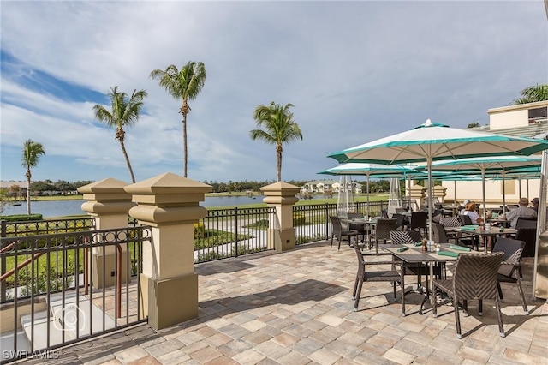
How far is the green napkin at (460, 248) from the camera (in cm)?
445.5
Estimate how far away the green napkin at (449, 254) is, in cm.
407.2
